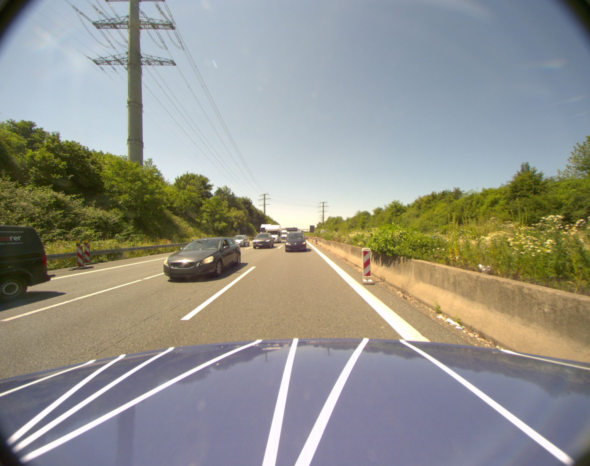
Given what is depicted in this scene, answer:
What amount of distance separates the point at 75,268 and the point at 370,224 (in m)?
72.4

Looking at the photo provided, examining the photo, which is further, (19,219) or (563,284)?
(19,219)

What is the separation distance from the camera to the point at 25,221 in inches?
501

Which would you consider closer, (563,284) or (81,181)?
(563,284)

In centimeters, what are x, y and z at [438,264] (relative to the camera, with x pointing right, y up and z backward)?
(325, -68, -472)

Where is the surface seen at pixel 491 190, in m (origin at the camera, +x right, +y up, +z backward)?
(30.08, 6.85, -31.92)

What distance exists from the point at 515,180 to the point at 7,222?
47.8 meters

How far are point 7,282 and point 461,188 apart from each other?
5002cm

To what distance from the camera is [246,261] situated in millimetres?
12740

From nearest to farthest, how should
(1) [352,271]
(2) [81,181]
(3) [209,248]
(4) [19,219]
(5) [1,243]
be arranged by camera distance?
1. (5) [1,243]
2. (1) [352,271]
3. (3) [209,248]
4. (4) [19,219]
5. (2) [81,181]

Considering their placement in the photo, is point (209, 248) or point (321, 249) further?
point (321, 249)

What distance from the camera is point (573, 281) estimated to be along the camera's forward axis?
2.48m

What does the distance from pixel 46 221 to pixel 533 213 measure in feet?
140

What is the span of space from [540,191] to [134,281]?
40.1 m

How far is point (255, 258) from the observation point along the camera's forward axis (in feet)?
45.3

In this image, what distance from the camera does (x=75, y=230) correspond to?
14.6 m

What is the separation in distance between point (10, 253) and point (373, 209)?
8263 cm

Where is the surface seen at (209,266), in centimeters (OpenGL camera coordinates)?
(-293, -105, -701)

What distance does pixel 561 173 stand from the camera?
101 feet

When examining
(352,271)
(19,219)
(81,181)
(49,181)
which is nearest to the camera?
(352,271)

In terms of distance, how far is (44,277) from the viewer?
5819 millimetres

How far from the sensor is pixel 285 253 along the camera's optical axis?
16.9 m

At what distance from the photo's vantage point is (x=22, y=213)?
13035mm
